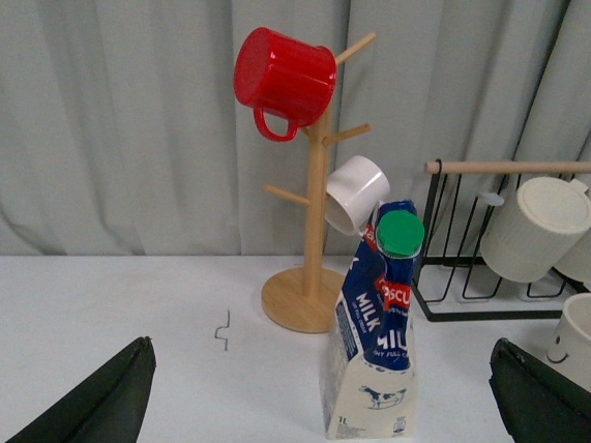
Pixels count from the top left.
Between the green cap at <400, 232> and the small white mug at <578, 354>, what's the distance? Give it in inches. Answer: 9 inches
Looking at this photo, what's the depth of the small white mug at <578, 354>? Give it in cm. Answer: 36 centimetres
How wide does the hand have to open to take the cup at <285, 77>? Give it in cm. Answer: 9 centimetres
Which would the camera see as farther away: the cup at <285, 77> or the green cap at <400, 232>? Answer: the cup
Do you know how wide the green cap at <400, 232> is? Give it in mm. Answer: 29 millimetres
